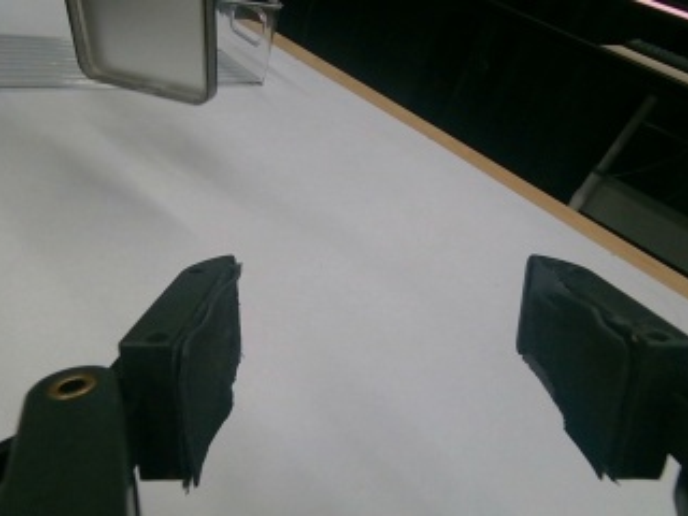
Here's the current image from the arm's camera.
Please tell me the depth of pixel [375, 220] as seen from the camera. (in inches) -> Around 12.6 in.
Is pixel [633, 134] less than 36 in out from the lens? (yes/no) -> no
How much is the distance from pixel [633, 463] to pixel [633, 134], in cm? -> About 171.3 cm, straight-line.
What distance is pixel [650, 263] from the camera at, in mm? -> Depth: 448 mm.
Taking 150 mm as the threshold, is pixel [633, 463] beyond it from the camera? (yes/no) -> no
